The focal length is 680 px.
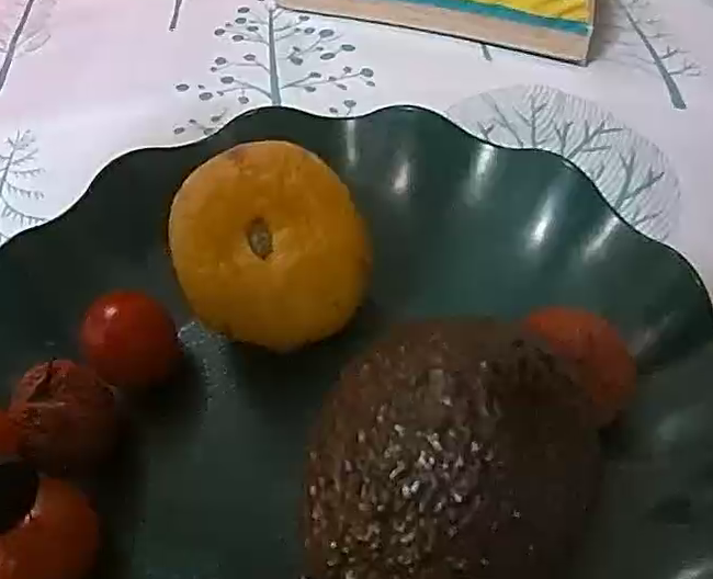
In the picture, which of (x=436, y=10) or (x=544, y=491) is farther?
(x=436, y=10)

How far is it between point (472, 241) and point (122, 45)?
0.189 meters

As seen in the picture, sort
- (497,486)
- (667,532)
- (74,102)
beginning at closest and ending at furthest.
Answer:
(497,486) → (667,532) → (74,102)

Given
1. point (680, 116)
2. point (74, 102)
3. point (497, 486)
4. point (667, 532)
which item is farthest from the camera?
point (74, 102)

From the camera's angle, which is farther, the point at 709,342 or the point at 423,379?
the point at 709,342

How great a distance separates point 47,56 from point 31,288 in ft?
0.527

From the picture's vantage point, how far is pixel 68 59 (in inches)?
11.13

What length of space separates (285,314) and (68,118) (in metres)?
0.164

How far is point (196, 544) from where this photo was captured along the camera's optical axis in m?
0.157

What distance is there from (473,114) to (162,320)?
0.136 meters

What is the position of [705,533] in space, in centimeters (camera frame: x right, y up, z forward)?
(8.7, -5.1, 13.7)

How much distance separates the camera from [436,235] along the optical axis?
7.69 inches

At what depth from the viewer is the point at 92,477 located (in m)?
0.168

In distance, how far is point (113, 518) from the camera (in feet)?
0.530

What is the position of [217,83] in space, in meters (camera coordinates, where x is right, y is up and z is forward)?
(-0.051, 0.084, 0.257)

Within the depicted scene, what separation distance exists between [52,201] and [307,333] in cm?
13.3

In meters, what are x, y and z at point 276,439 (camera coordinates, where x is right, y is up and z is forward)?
(-0.020, -0.039, 0.171)

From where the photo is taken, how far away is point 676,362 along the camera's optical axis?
162 millimetres

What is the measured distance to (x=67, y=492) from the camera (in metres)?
0.146

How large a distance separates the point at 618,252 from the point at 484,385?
0.082 metres

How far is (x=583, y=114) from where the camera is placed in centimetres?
23.7

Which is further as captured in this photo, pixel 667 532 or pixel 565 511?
pixel 667 532

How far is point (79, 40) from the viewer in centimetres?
29.0
